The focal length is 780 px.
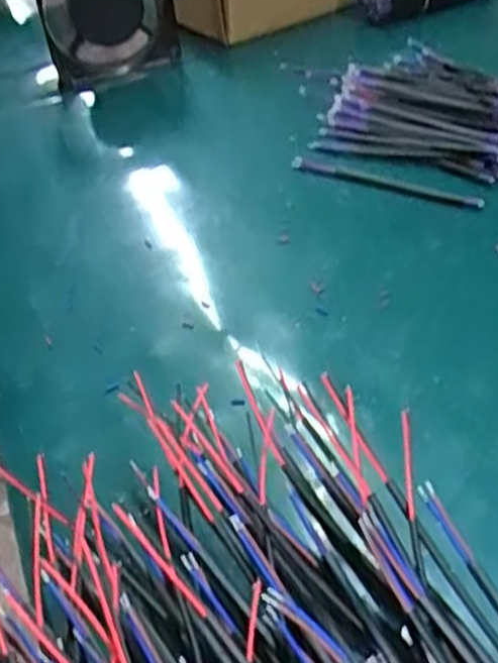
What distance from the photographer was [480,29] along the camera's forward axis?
0.787 meters

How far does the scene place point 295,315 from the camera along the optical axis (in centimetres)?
47.1

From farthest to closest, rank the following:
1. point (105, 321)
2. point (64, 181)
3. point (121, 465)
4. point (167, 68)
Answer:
point (167, 68) > point (64, 181) > point (105, 321) > point (121, 465)

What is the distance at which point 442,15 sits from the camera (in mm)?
809

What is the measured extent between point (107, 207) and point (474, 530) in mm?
372

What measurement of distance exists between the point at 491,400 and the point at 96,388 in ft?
0.705

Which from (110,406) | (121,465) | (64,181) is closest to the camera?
(121,465)

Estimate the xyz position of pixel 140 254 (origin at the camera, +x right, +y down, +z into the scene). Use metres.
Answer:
(-0.074, -0.052, 0.533)

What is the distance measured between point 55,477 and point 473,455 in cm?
20.9

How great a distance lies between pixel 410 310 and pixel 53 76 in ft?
1.589

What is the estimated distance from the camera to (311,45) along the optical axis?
2.530 feet

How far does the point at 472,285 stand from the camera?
48.1 cm

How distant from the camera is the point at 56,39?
0.785 metres

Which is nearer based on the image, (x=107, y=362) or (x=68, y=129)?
(x=107, y=362)

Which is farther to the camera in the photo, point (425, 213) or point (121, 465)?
point (425, 213)

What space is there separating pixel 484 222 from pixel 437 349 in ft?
0.442

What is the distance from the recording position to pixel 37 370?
17.67 inches

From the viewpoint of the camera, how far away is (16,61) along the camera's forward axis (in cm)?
77.1

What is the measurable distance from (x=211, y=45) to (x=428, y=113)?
278mm

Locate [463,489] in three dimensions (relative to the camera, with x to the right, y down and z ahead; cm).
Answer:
(10.1, 7.5, 36.5)

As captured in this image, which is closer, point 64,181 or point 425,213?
point 425,213

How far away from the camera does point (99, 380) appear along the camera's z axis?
43.8 centimetres

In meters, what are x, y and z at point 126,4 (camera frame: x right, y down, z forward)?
(-0.118, -0.315, 0.757)
